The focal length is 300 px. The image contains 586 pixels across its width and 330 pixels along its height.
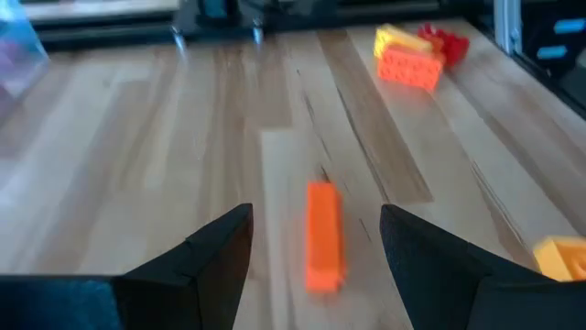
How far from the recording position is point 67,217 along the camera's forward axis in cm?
23.3

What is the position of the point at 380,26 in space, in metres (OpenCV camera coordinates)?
(0.125, -0.208, 0.433)

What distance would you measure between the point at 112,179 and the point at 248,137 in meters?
0.125

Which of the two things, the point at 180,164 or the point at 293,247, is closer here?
the point at 293,247

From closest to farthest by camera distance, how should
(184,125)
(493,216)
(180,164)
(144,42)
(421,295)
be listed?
(421,295) < (493,216) < (180,164) < (184,125) < (144,42)

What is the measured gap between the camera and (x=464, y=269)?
0.065m

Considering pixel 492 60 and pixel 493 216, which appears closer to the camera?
pixel 493 216

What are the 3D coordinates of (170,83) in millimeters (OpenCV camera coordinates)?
(-148, -100, 352)

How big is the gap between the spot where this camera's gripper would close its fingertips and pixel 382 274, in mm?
111

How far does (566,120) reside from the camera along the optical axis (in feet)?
0.945

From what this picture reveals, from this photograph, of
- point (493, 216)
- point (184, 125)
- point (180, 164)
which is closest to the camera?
point (493, 216)

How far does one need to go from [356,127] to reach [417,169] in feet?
0.232

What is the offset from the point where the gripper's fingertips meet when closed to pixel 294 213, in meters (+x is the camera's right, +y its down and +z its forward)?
(-0.011, 0.016, 0.120)

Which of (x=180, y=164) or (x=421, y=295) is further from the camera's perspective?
(x=180, y=164)

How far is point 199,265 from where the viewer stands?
0.204 feet

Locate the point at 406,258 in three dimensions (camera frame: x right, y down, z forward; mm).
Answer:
(33, 27, 89)

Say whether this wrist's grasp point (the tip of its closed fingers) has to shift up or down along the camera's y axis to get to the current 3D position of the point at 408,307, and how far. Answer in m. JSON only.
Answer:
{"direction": "down", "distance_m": 0.023}

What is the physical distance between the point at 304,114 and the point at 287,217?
0.407ft

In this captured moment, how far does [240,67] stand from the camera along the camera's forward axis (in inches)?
14.59

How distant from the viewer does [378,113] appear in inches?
11.98

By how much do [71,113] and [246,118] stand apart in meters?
0.194

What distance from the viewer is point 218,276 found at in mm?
66

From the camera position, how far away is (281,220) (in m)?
0.225

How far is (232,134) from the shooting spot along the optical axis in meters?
0.290

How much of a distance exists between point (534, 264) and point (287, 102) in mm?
249

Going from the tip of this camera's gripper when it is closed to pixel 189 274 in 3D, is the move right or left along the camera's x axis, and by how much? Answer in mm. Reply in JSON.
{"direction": "left", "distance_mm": 31}

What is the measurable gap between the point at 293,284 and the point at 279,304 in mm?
15
